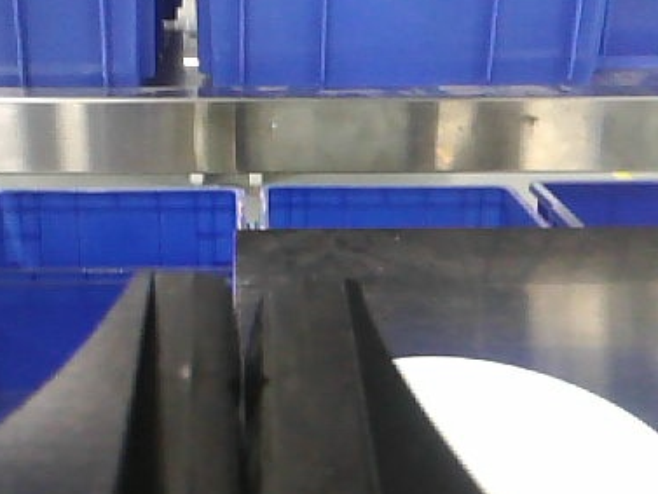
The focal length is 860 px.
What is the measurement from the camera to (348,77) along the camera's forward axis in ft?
2.288

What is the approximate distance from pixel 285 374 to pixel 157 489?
18 millimetres

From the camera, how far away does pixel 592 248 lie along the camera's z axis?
2.191 feet

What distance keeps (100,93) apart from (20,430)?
594mm

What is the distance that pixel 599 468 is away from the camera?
17.03 inches

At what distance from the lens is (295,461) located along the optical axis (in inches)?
3.21

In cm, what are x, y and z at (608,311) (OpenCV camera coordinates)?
(17.3, 3.9, 58.2)

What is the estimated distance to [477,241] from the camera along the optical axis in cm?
67.1

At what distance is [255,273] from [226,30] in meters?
0.203

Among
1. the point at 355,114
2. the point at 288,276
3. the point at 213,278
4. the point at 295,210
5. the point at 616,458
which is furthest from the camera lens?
the point at 295,210

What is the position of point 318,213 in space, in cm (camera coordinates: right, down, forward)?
(-1.6, -5.1, 136.1)

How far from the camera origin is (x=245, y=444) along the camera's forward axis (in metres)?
0.090

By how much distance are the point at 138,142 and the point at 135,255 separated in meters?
0.835

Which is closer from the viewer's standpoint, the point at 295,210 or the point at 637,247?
the point at 637,247

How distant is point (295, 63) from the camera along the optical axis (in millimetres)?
688

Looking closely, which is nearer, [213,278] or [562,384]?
[213,278]

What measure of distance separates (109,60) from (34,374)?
2.157 ft

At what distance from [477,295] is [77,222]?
3.195ft

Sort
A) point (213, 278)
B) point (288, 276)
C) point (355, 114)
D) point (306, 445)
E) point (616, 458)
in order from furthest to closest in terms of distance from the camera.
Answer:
point (355, 114) → point (288, 276) → point (616, 458) → point (213, 278) → point (306, 445)

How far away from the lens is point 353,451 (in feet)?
0.273

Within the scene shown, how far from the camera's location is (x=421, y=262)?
63.5cm

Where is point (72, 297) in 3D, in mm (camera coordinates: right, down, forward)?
(-342, 70, 1143)

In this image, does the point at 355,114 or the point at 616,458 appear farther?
the point at 355,114
